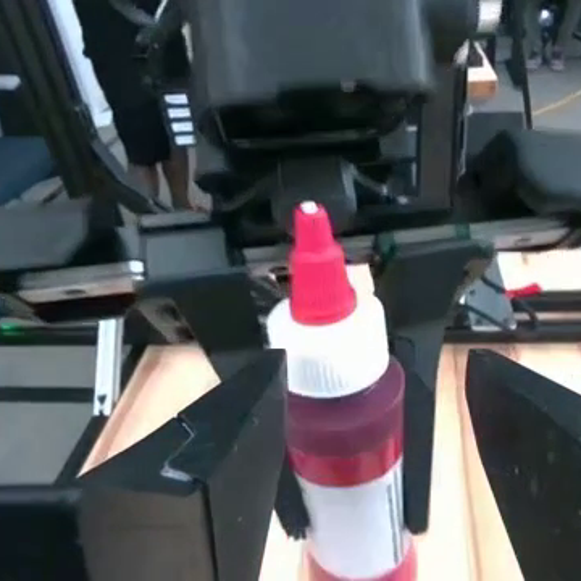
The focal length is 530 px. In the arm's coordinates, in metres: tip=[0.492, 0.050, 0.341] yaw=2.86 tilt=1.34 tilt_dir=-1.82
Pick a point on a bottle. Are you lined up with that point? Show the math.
Bottle: at (328, 323)
Going straight down, the gripper lands at: (393, 420)
Error right in the image ≈ -0.012 m
Error up in the image ≈ 0.008 m
Image right, in the arm's axes = (cos(yaw), sin(yaw)) = (cos(2.86), sin(2.86)) = (-0.961, 0.278)
Image up, in the arm's axes = (-sin(yaw), cos(yaw)) = (-0.278, -0.961)
Move = error right · image right + error up · image up = -0.012 · (-0.961, 0.278) + 0.008 · (-0.278, -0.961) = (0.009, -0.011) m
Target = tip + move = (0.492, 0.050) + (0.009, -0.011) = (0.501, 0.039) m
Distance to move = √(0.009² + (-0.011)²) = 0.014 m
Lined up (within 0.02 m)? 0.014 < 0.02, so yes
